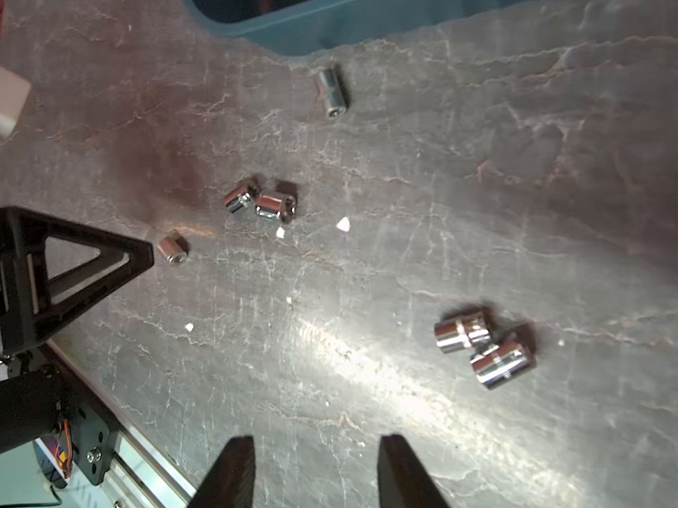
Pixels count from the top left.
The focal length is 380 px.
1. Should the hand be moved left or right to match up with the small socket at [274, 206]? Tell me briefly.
left
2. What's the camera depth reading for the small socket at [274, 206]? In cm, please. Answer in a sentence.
It's 24.3cm away.
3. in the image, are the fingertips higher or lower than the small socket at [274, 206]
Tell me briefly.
In the image, the fingertips appear lower than the small socket at [274, 206].
